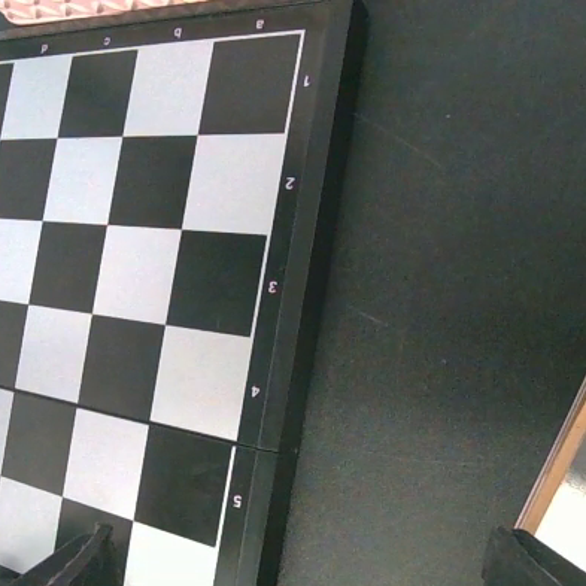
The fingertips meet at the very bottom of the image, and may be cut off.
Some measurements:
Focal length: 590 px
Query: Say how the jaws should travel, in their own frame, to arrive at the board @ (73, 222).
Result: 8.1 cm left; 2.4 cm up; 13.7 cm forward
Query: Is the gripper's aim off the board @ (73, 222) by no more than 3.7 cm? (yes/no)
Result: no
